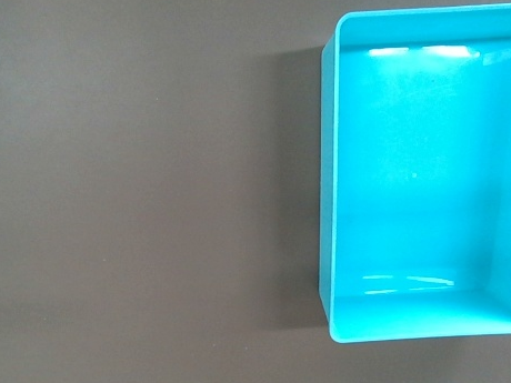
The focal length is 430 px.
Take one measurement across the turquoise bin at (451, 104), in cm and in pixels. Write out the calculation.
Real span ~ 31.8 cm
Edge pixels: (450, 8), (450, 335)
Span in pixels = 335 - 8 = 327 px
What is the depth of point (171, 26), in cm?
46.2
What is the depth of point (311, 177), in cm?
51.1
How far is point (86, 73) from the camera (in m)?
0.476
